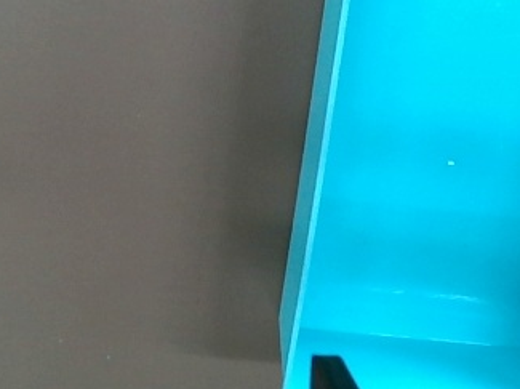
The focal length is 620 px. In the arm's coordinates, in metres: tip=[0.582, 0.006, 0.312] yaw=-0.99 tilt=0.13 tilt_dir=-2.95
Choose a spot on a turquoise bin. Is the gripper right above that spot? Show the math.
Turquoise bin: pixel (485, 252)
Where the gripper would land: (176, 125)
Gap right in the picture ≈ 0.241 m
Gap up in the picture ≈ -0.103 m
Picture right, in the arm's axes = (cos(yaw), sin(yaw)) = (cos(-0.99), sin(-0.99)) = (0.549, -0.836)
Picture up, in the arm's axes = (-sin(yaw), cos(yaw)) = (0.836, 0.549)
Move = gap right × picture right + gap up × picture up = 0.241 × (0.549, -0.836) + (-0.103) × (0.836, 0.549) = (0.046, -0.258) m
Goal = tip + move = (0.582, 0.006) + (0.046, -0.258) = (0.628, -0.252) m
Distance to move = √(0.046² + (-0.258)²) = 0.262 m
Lined up (within 0.02 m)? 0.262 ≥ 0.02, so no
